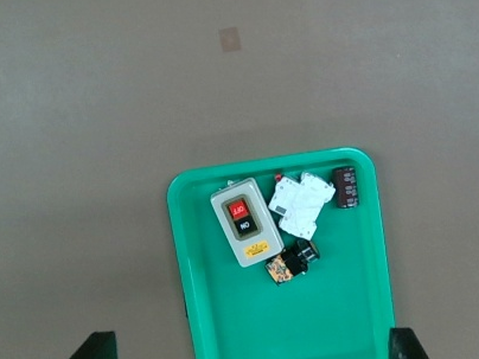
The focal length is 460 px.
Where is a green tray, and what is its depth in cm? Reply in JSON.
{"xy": [302, 340], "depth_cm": 62.6}
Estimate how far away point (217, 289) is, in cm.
61.4
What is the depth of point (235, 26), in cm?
57.7
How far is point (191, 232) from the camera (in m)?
0.592
